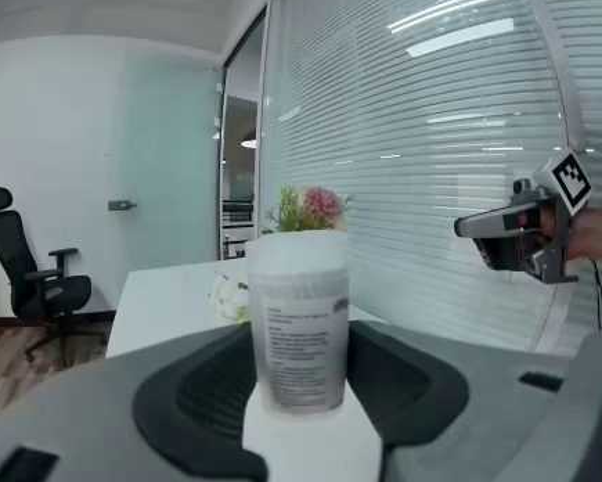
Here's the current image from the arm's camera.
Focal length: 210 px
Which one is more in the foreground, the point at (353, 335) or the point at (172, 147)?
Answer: The point at (353, 335)
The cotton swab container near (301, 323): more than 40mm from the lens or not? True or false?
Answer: True
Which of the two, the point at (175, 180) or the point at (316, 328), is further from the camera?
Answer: The point at (175, 180)
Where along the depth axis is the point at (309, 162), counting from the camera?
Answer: 721mm
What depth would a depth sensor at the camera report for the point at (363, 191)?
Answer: 560mm
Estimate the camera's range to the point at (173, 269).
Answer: 815mm
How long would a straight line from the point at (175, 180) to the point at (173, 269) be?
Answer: 1073mm
